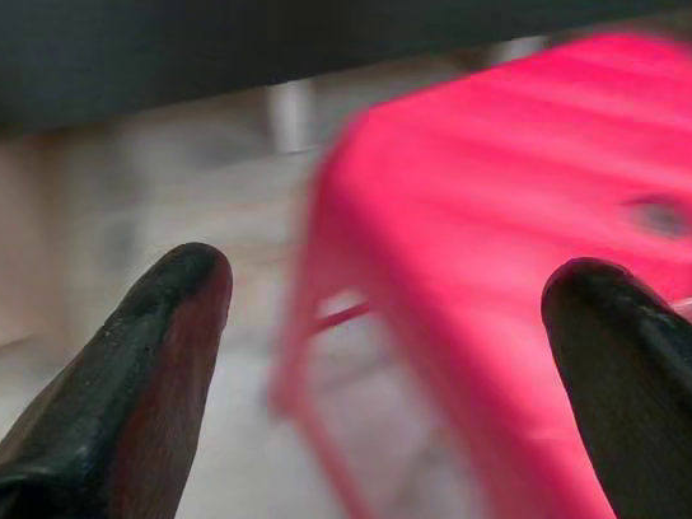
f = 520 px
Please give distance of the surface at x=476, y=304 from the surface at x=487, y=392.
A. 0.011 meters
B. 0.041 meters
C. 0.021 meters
B
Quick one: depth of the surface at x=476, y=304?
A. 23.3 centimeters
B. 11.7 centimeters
A
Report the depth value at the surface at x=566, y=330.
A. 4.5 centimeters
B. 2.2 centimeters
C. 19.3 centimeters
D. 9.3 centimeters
D
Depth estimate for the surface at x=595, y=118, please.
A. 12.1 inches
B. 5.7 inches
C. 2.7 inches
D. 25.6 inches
A
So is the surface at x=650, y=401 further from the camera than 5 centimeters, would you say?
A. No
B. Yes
B
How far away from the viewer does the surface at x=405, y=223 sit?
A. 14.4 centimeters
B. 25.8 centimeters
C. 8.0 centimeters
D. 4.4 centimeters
B
